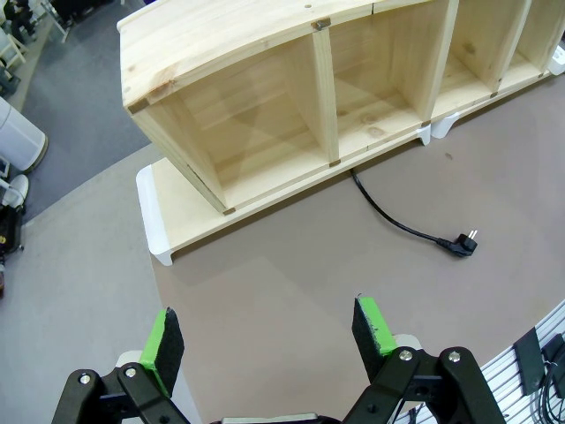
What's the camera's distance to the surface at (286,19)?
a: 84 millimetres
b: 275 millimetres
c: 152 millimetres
b
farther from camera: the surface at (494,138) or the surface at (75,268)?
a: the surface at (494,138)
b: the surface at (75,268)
b
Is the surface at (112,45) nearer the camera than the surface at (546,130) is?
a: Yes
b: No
b
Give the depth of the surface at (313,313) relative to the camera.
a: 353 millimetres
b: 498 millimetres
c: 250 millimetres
b
